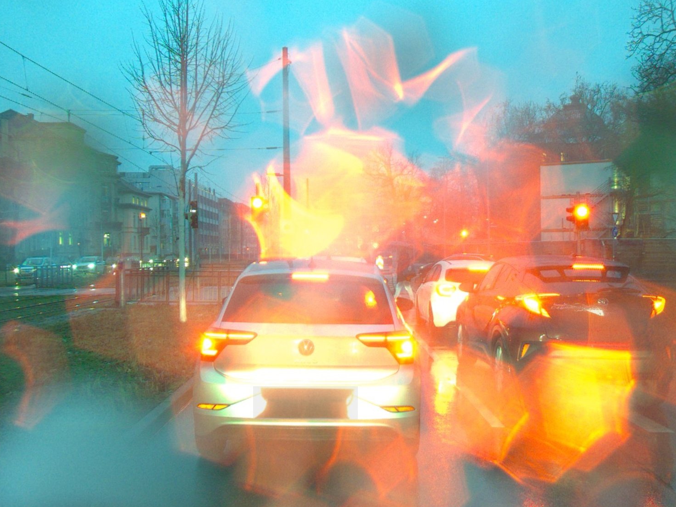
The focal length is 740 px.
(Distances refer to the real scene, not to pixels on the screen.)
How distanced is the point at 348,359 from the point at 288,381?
437 millimetres

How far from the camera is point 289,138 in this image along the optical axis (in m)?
31.6

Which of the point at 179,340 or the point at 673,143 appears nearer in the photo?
the point at 179,340

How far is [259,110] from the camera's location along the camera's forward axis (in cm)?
3123

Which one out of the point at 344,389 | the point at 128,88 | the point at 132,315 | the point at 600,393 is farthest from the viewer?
the point at 132,315

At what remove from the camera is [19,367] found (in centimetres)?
953

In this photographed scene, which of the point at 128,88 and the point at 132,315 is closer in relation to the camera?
the point at 128,88

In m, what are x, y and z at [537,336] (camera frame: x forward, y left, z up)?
(7.34, -1.99, -0.79)

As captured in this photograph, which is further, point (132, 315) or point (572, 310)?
point (132, 315)

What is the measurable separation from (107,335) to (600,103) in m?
9.23

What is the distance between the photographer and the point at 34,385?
7.98m

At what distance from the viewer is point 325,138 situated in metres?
31.6

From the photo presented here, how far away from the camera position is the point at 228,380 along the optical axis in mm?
5174

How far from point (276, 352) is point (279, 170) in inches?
1060

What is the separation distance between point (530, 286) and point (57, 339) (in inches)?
331

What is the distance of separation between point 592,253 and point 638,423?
1.61 m

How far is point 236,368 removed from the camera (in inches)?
203

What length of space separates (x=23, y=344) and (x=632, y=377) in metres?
9.13

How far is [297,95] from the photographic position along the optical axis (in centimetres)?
3133

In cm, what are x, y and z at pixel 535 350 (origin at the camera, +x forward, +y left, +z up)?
(734, -197, -93)

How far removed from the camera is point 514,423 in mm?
7249

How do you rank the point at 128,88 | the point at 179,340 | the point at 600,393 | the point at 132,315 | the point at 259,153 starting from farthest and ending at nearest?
1. the point at 259,153
2. the point at 132,315
3. the point at 128,88
4. the point at 179,340
5. the point at 600,393

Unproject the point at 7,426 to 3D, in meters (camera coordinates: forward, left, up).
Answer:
(6.21, 2.74, -1.37)
